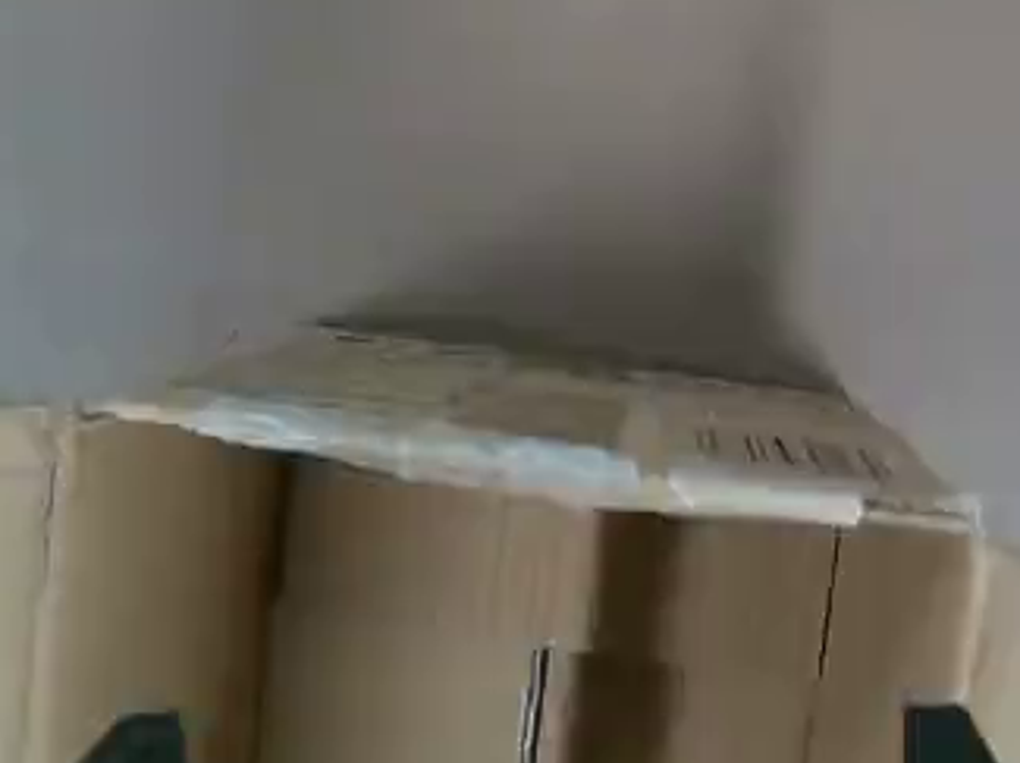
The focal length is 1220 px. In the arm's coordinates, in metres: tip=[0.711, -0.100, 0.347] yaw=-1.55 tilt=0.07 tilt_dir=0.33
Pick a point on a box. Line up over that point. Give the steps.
Box: at (528, 698)
Going straight down, the gripper lands at: (604, 485)
Gap right in the image ≈ -0.041 m
Gap up in the image ≈ -0.127 m
Image right, in the arm's axes = (cos(yaw), sin(yaw)) = (cos(-1.55), sin(-1.55)) = (0.021, -1.000)
Image up, in the arm's axes = (-sin(yaw), cos(yaw)) = (1.000, 0.021)
Move = gap right × image right + gap up × image up = -0.041 × (0.021, -1.000) + (-0.127) × (1.000, 0.021) = (-0.128, 0.038) m
Target = tip + move = (0.711, -0.100) + (-0.128, 0.038) = (0.583, -0.062) m
Length of the move = √((-0.128)² + 0.038²) = 0.134 m
Lined up before moving (within 0.02 m)? 0.134 ≥ 0.02, so no
